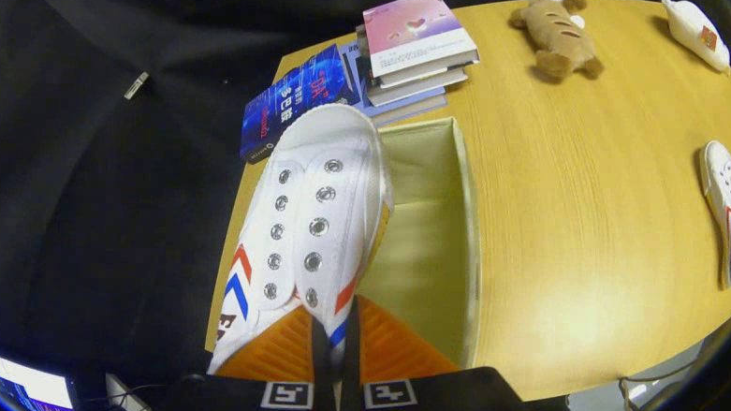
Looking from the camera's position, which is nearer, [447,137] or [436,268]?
[447,137]

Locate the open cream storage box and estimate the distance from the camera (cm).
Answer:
[447, 242], 36.1 cm

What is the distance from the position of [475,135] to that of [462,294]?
25.2cm

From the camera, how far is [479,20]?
507mm

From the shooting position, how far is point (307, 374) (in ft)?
0.28

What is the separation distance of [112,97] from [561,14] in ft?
3.59

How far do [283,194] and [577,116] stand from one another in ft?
1.41

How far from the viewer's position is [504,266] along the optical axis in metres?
0.33

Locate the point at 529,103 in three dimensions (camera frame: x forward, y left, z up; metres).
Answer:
(0.397, -0.254, 0.170)

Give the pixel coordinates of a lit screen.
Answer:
(21, 389)

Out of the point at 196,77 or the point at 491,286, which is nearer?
the point at 491,286

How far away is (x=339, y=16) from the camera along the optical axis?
24.53 inches

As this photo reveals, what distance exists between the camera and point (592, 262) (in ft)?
0.93

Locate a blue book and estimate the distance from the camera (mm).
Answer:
(292, 101), 533 mm

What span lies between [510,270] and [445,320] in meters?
0.10

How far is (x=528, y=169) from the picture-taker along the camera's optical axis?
0.36 m

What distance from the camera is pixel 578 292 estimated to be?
0.916 feet

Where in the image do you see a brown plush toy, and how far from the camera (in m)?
(557,40), 0.339 m

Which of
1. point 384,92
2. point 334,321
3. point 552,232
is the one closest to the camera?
point 334,321

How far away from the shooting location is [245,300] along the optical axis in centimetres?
13.8

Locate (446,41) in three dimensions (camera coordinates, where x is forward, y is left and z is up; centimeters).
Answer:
(38.0, -12.6, 27.0)

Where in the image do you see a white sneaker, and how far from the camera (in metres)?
[307,222], 0.147 metres

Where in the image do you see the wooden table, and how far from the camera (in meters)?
(574, 203), 0.321 meters
